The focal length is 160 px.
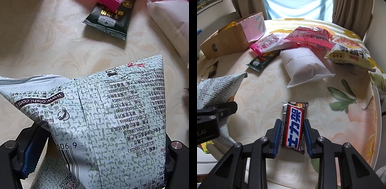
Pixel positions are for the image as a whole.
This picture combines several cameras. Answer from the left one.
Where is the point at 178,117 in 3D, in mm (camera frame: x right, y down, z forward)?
(89, 27, 148)

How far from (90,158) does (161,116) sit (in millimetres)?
40

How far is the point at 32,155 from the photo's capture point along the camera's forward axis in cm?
7.8

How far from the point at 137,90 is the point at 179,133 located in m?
0.106

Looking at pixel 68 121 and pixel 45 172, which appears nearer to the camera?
pixel 68 121

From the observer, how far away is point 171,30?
5.89 inches

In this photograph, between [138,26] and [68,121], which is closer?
[68,121]

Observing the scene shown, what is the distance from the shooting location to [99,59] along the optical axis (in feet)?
0.510

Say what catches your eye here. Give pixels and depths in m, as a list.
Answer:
- grey snack bag [106, 121]: 0.069 m

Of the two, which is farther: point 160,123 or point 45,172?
point 45,172

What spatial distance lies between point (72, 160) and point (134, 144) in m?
0.029

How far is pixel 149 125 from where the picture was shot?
70 millimetres

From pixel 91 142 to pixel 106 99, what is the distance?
0.071 ft

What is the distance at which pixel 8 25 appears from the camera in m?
0.159

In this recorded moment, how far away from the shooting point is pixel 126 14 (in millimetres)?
162

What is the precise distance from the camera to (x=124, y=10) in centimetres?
16.3

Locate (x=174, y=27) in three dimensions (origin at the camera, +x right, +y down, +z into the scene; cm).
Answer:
(8.9, -7.1, 14.5)

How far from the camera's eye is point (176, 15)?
14.2 centimetres
